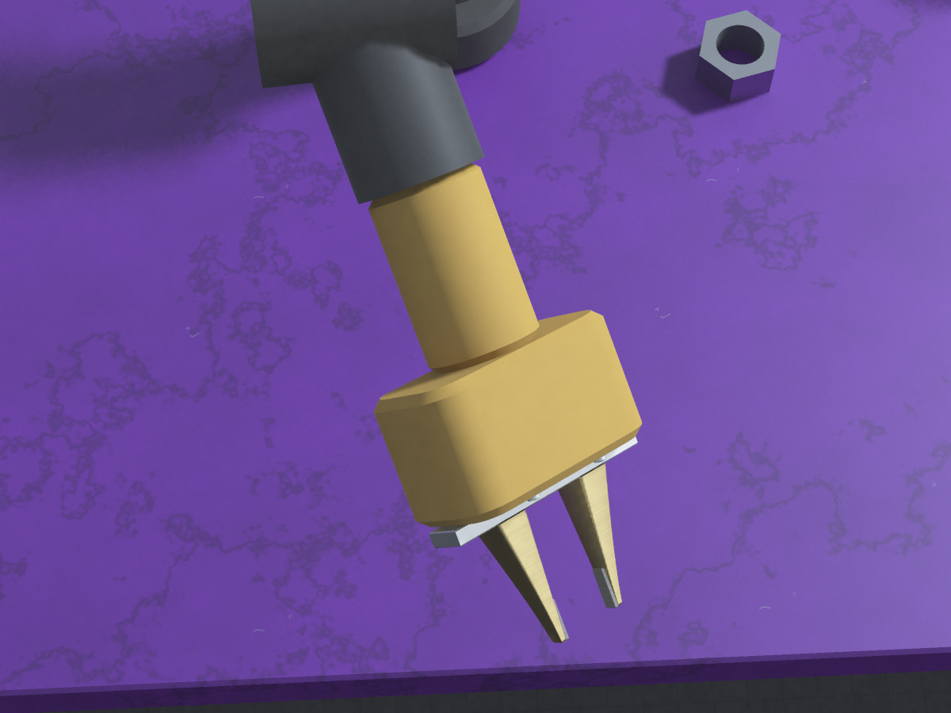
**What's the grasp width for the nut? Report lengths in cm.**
roughly 3.8 cm

